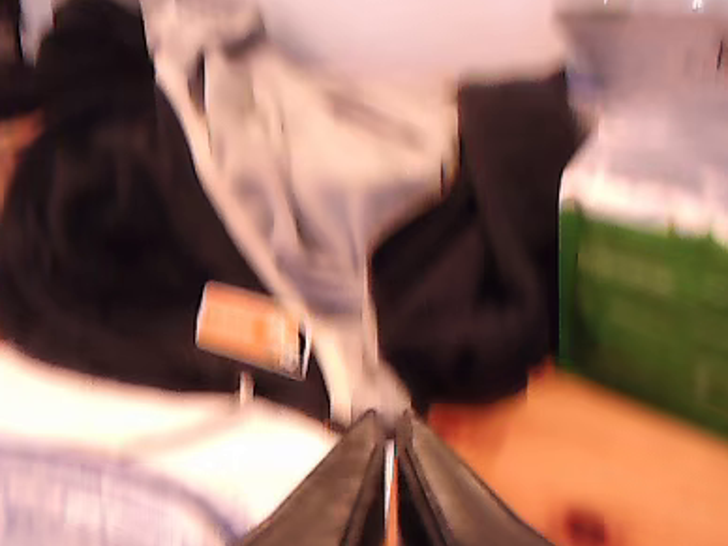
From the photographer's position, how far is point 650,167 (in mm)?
480

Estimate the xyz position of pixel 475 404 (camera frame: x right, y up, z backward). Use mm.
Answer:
(69, -82, -527)

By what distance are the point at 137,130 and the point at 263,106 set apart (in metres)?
0.10

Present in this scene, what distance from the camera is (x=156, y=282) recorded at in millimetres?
656

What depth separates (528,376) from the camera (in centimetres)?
54.2

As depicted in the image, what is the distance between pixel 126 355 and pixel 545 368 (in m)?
0.28

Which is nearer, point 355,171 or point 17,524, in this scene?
point 17,524

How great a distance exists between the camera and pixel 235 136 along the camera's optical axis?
626mm

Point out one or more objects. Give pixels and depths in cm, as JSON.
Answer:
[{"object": "zip bag", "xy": [27, 526], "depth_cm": 34.6}]

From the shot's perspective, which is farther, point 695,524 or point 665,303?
point 665,303

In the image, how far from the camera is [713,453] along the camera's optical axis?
477 millimetres

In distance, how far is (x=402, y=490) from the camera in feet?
0.37

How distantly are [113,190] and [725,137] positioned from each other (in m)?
0.43

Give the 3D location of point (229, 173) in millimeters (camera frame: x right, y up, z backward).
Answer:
(-98, 73, -618)

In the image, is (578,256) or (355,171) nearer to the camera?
(578,256)

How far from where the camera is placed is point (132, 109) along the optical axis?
0.69 metres

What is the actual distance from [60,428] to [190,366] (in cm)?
8.4

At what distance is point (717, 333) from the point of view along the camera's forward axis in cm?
46.8
